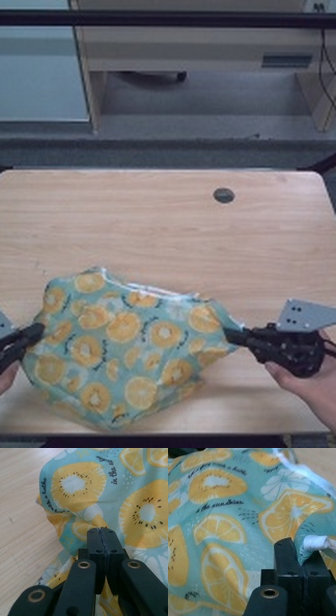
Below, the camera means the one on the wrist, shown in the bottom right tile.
From this vantage point, how far off is pixel (312,587)? A rough figure will do.
Answer:
roughly 8cm
From this vantage point, how far off is pixel (191,574)? A rough figure will do.
Answer:
roughly 14cm
From this vantage point, how far off is pixel (312,459)? A rough figure will do.
Answer:
roughly 48cm
